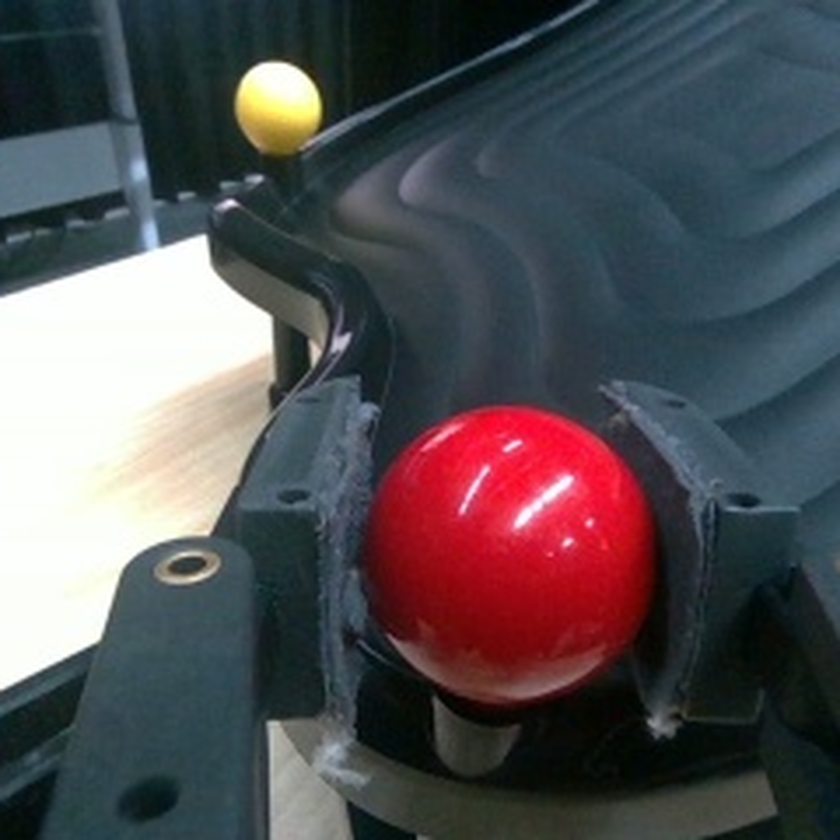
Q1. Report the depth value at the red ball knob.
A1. 7.9 cm

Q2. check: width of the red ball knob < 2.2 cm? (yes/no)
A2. no

